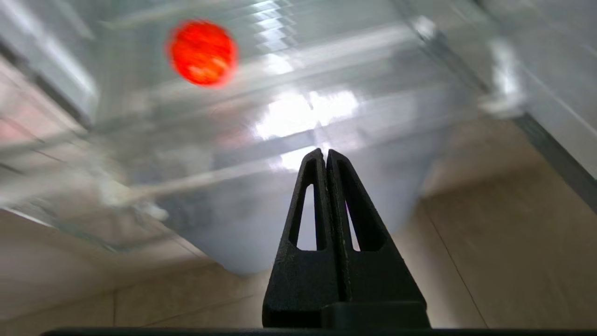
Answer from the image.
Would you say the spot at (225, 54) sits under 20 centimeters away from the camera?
no
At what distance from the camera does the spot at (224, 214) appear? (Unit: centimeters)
60.7 centimeters.
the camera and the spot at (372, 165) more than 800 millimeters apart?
no
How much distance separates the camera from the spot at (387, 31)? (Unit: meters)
Looks like 0.439 meters.
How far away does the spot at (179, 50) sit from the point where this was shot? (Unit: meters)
Depth: 0.343 meters.
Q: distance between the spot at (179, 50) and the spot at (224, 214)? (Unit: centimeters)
About 34.9 centimeters.
